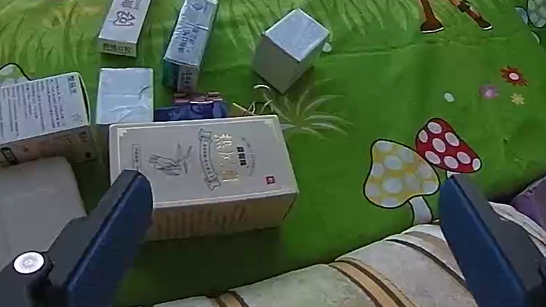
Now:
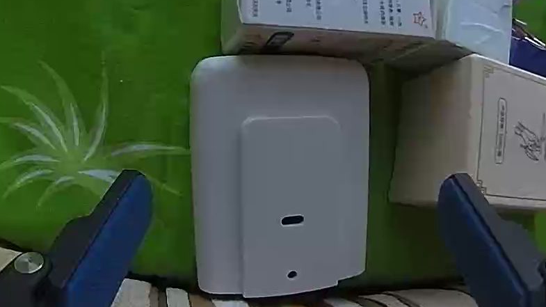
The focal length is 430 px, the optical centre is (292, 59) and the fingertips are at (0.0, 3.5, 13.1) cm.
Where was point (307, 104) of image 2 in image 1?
[34, 185]
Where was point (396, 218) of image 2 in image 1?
[142, 255]
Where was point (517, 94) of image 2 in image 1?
[149, 138]
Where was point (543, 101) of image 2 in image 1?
[178, 136]
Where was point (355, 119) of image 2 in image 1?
[67, 188]
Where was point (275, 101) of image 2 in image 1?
[16, 188]
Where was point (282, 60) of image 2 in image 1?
[20, 166]
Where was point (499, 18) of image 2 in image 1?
[140, 97]
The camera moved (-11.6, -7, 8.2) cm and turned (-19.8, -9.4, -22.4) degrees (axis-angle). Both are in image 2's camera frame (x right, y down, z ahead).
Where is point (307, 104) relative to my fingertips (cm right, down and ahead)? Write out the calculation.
Match in image 1: (34, 185)
Lens distortion: too large to triangulate
Estimated depth ≈ 14.1 cm
Right of the camera = (x - centre x) * depth / focal length = (307 - 292) * 14.1 / 430 = 0.5 cm
Down from the camera = (y - centre y) * depth / focal length = (104 - 59) * 14.1 / 430 = 1.5 cm
Offset = (right, down, depth) - fingertips = (0.5, 1.5, 14.1) - (0.0, 3.5, 13.1) = (0.5, -2.0, 1.0) cm
Between the fingers? no
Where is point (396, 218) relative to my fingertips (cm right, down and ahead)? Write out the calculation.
Match in image 1: (142, 255)
Lens distortion: too large to triangulate
Estimated depth ≈ 16.7 cm
Right of the camera ≈ 4.3 cm
Down from the camera ≈ 6.6 cm
Offset = (right, down, depth) - fingertips = (4.3, 6.6, 16.7) - (0.0, 3.5, 13.1) = (4.3, 3.1, 3.6) cm
Between the fingers? no
